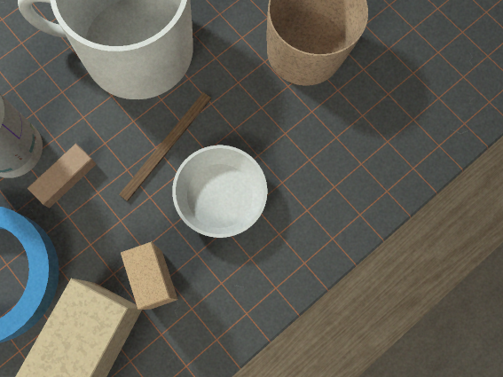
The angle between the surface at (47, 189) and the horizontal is 0°.
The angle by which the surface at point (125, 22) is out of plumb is 90°.
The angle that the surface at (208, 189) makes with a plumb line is 90°.
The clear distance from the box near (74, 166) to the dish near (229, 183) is 7.0 cm.
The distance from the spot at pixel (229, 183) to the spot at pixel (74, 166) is 12.5 cm.
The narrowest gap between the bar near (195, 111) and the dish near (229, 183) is 2.6 cm.
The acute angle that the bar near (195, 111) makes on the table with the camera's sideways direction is 54°.
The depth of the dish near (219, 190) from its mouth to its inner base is 1.8 cm.
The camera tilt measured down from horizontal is 76°.
